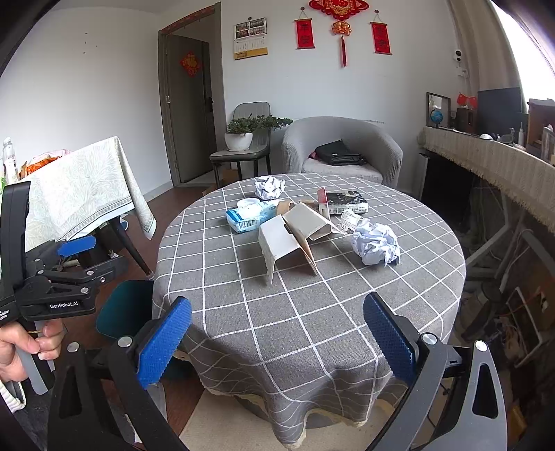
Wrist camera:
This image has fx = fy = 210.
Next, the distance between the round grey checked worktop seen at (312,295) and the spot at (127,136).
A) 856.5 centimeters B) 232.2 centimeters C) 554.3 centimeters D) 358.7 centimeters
B
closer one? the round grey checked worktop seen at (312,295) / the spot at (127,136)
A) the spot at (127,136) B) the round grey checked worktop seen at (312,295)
B
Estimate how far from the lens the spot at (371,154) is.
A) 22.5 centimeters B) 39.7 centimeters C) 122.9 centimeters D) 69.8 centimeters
C
